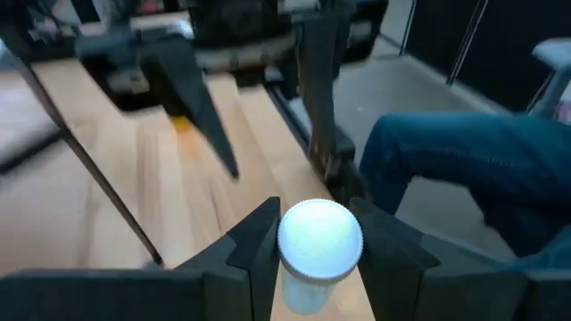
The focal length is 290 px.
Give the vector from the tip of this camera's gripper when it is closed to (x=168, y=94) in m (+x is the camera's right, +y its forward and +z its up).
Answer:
(-0.081, 0.062, 0.060)

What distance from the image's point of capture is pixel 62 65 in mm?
506

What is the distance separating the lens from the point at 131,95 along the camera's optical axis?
0.185 m

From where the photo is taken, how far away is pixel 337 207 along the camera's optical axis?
0.314ft

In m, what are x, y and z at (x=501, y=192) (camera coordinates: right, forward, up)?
(0.389, 0.520, -0.053)

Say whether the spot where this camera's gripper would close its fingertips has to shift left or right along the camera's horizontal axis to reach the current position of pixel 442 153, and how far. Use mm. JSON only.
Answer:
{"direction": "right", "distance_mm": 279}

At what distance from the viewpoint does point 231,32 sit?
17.4 centimetres

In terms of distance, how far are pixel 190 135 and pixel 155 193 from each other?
0.311 ft

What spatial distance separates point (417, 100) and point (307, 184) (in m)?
1.914

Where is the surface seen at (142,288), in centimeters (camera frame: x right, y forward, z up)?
(-1.8, 3.5, -1.5)

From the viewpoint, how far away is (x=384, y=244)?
0.252 feet

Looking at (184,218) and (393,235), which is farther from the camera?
(184,218)

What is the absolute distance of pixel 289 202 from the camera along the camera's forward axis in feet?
0.947

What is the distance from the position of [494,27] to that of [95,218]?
1.939 m

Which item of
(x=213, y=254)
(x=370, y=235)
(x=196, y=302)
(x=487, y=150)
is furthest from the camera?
(x=487, y=150)

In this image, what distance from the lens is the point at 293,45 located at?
191mm

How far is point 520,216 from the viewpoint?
0.510 metres

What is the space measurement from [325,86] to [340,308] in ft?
0.533

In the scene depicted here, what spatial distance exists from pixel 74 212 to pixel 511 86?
6.188ft

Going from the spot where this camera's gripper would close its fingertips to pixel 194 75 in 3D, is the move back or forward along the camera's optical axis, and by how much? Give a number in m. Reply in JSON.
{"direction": "forward", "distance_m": 0.049}

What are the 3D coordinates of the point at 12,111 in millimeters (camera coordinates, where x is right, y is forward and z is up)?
(-386, 401, 72)

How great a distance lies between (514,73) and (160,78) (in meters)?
1.832

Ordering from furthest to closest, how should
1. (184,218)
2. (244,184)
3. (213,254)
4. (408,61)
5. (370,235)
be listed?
(408,61) → (244,184) → (184,218) → (370,235) → (213,254)

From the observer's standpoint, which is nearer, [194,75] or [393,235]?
[393,235]

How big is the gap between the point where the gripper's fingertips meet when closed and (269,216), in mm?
27

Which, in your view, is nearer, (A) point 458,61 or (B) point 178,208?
(B) point 178,208

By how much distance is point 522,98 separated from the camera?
1.451 m
